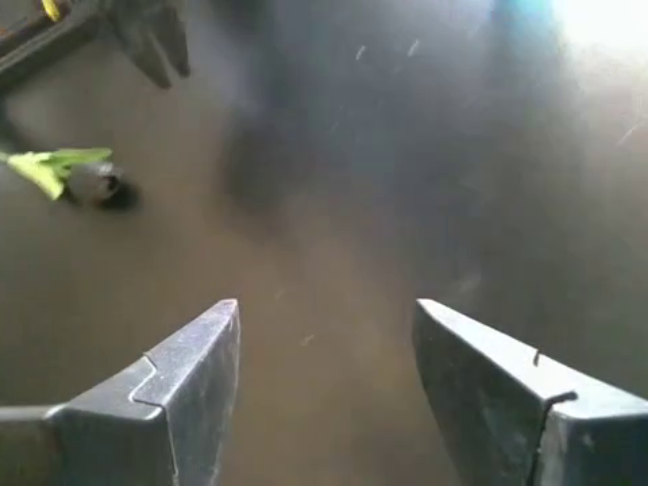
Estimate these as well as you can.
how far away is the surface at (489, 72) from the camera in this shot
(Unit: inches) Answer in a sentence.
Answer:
Looking through the camera, the surface at (489, 72) is about 13.6 inches away.
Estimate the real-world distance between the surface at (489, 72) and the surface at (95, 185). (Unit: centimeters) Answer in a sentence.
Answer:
The actual distance between the surface at (489, 72) and the surface at (95, 185) is close to 32.9 centimeters.
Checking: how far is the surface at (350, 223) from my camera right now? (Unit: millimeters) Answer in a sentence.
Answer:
From the viewpoint of this photo, the surface at (350, 223) is 320 millimeters away.
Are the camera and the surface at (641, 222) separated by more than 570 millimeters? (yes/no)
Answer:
no
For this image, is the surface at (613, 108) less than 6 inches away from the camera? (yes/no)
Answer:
no
